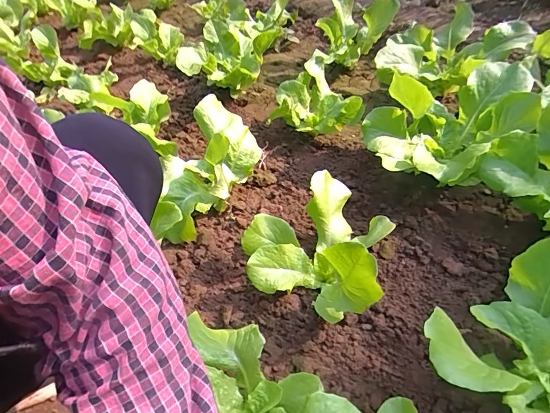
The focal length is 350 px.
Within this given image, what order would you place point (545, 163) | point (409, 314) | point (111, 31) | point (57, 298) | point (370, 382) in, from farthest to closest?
point (111, 31)
point (545, 163)
point (409, 314)
point (370, 382)
point (57, 298)

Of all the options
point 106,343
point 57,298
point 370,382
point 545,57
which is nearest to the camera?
point 57,298

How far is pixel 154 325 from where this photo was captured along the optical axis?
0.913ft

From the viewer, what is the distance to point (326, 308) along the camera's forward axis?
0.531m

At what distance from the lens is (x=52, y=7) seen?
132.8 centimetres

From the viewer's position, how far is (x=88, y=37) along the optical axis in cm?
121.8

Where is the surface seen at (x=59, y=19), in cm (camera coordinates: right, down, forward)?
(-79.9, -69.5, 131.6)

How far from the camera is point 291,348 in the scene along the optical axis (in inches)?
21.45

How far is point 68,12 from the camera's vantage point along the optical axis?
1.313 m

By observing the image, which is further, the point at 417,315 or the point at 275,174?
the point at 275,174

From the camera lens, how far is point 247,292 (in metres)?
0.606

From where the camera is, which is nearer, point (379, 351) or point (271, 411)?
point (271, 411)

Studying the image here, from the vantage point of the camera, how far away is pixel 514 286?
48.7 centimetres

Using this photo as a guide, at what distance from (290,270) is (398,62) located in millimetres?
659

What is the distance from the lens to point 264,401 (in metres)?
0.437

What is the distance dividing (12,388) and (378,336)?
19.29 inches

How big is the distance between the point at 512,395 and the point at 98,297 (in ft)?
1.496

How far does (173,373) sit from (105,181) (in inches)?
6.56

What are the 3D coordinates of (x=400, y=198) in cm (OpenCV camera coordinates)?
(26.7, -1.7, 75.0)

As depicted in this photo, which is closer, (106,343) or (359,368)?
(106,343)

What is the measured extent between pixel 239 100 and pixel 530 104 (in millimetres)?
693

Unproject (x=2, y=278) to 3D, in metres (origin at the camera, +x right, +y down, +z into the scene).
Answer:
(-0.168, 0.044, 0.217)

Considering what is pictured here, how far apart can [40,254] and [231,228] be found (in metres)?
0.472
